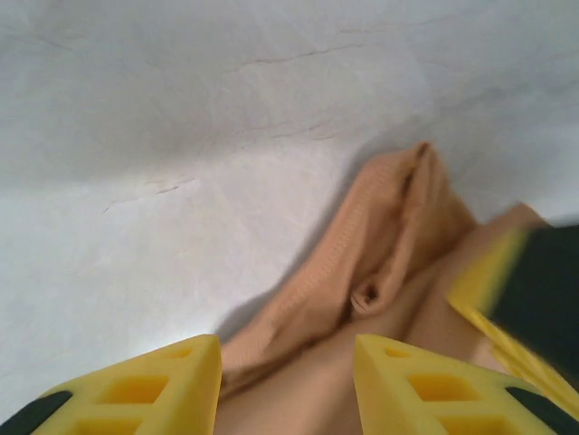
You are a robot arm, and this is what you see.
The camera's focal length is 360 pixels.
1. Report the depth value at the tan cloth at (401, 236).
17.3 cm
2. What lateral correction lines the TCP up with the tan cloth?
Right: 5.6 cm
